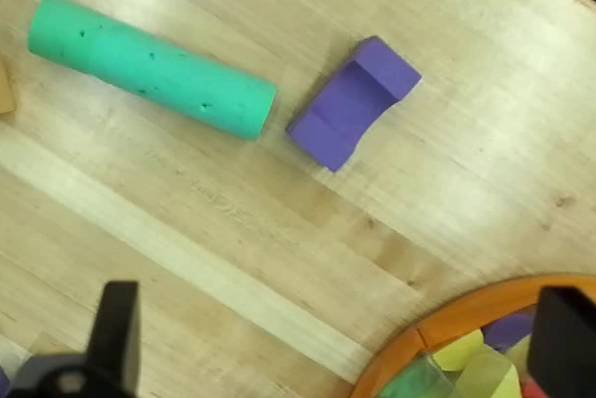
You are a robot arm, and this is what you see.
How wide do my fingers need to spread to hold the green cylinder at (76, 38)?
roughly 0.037m
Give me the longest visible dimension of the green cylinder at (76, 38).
Approximately 0.155m.
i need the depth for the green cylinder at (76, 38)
0.442m from the camera.
